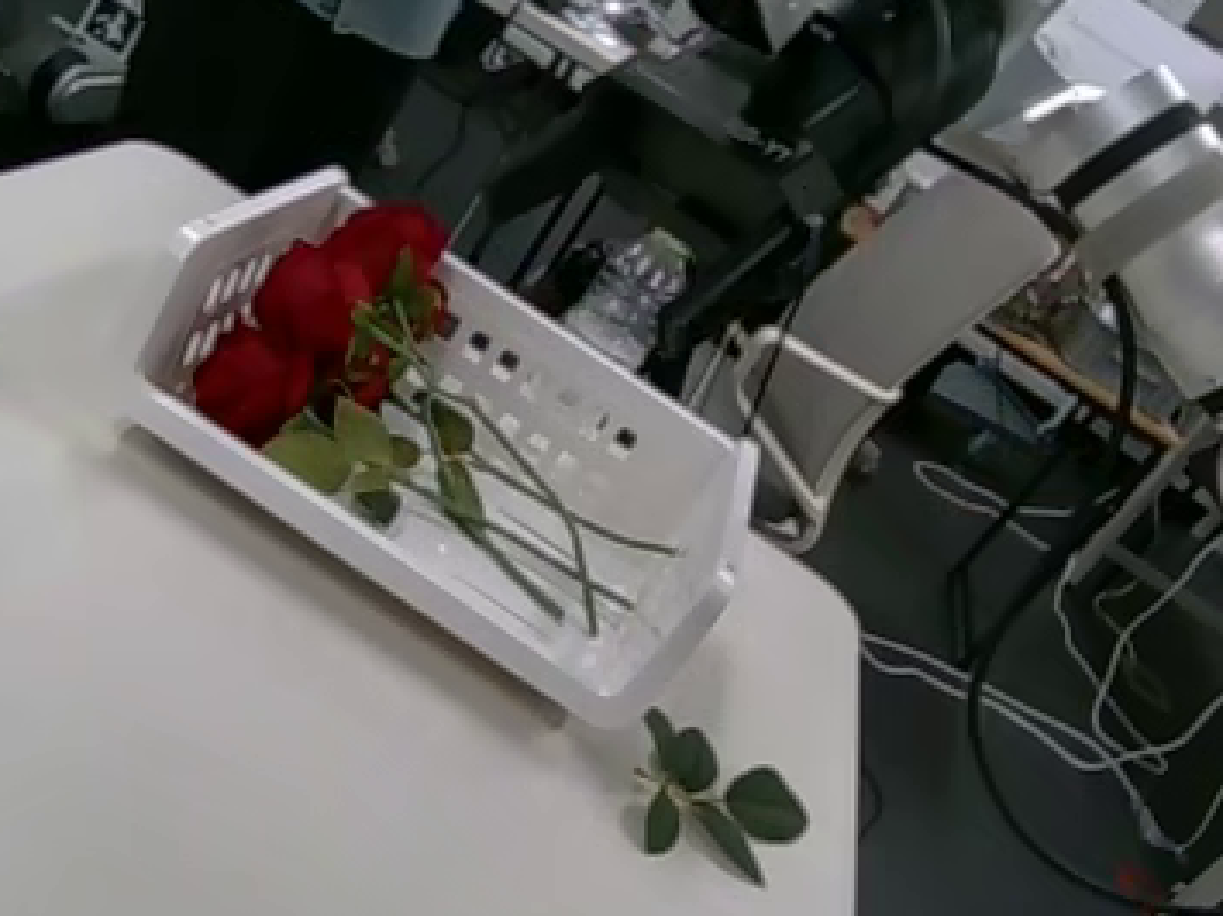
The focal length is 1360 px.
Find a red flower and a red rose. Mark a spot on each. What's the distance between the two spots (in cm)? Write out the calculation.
Red flower: pixel (377, 242), depth ~ 86.9 cm
Red rose: pixel (249, 387), depth ~ 78.5 cm
Gap across the image ~ 11.9 cm
Depth gap = 86.9 - 78.5 = 8.4 cm
Total distance = sqrt(gap across the image**2 + depth gap**2) = sqrt(11.9**2 + 8.4**2) = 14.6 cm
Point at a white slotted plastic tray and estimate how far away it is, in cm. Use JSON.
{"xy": [608, 442], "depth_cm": 96.4}
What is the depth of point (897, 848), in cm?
232.8
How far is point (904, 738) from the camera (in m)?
2.665
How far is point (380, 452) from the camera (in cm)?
83.4
